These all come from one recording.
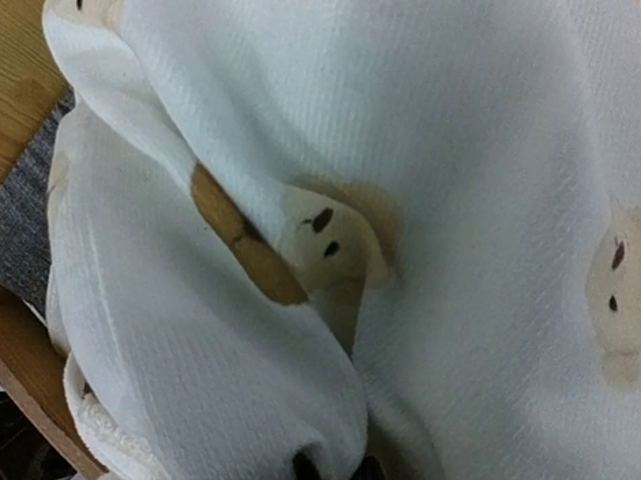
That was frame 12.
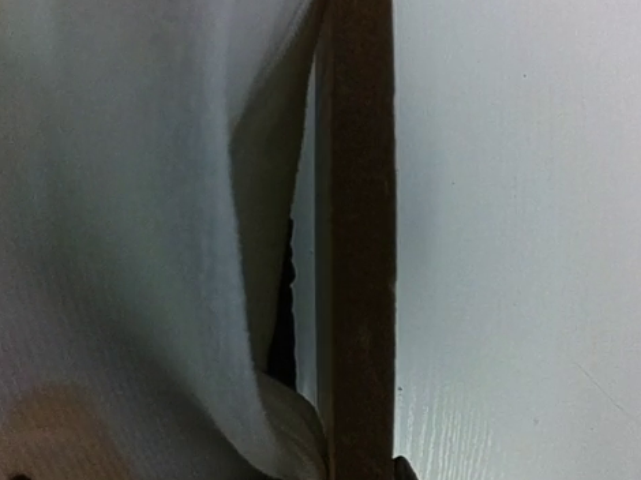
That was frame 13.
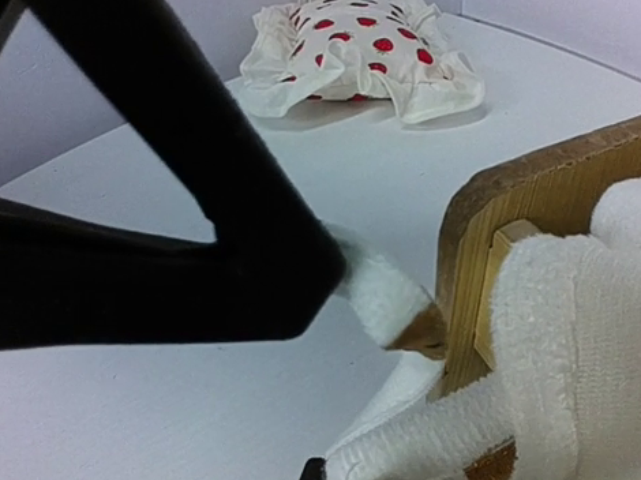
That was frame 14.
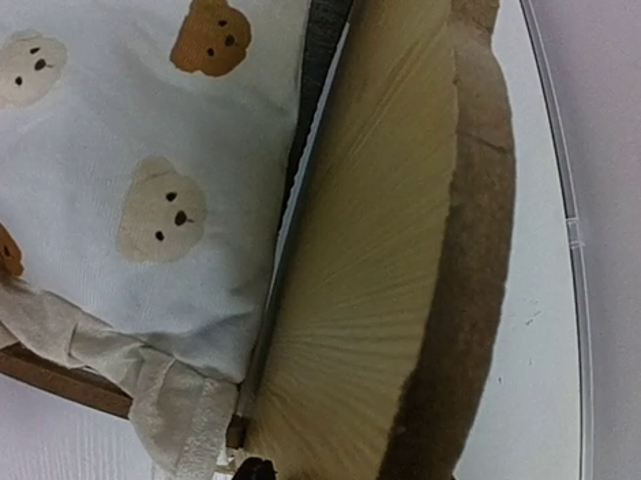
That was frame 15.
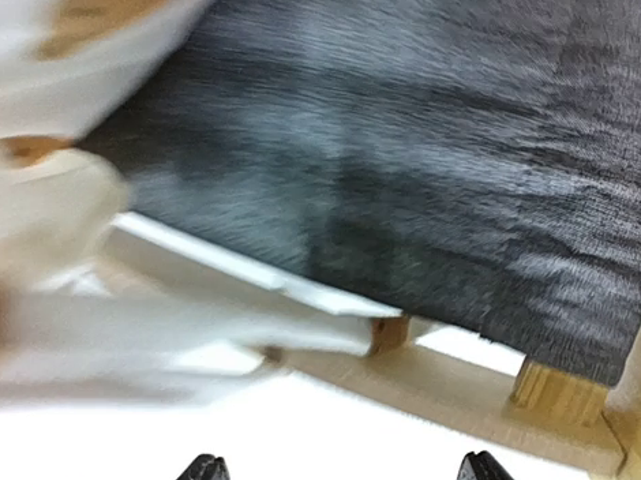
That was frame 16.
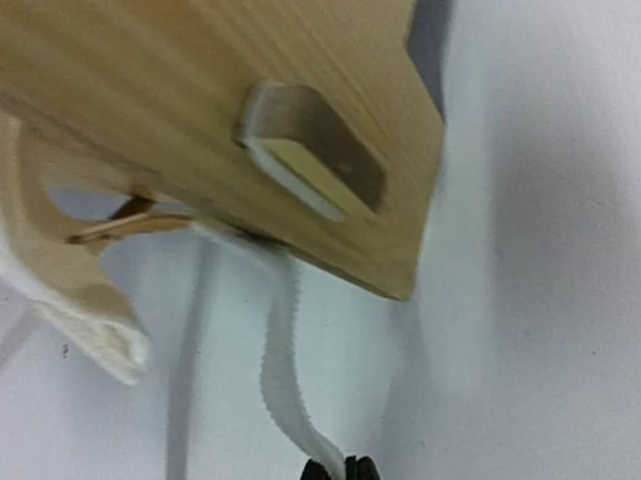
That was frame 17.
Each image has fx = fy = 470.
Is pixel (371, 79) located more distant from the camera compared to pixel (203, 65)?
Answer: Yes.
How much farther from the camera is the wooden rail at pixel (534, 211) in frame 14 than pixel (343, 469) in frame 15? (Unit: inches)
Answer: 1.9 inches.
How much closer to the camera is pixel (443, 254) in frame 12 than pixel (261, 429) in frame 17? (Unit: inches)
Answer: 1.8 inches.
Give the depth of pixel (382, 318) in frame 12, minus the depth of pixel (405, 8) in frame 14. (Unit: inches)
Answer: -13.5 inches.
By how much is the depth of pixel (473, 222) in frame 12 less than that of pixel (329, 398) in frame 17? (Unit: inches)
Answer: 1.6 inches.
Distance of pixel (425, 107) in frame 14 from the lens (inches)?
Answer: 12.7 inches.
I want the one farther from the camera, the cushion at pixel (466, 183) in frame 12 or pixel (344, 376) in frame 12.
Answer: The cushion at pixel (466, 183) in frame 12.
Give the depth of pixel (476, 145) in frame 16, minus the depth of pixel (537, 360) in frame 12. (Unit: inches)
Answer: 1.8 inches.
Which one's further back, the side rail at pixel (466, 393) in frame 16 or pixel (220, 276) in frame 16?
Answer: Pixel (220, 276) in frame 16.
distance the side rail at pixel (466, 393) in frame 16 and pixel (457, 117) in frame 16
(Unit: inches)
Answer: 3.6 inches.
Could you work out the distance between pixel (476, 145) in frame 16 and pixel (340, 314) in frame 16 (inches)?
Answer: 3.0 inches.
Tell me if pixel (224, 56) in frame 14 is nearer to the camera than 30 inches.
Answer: Yes.
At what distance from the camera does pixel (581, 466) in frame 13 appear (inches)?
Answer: 7.4 inches.
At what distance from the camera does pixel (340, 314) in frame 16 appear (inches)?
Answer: 6.4 inches.
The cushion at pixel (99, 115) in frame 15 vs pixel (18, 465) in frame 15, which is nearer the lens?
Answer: The cushion at pixel (99, 115) in frame 15.
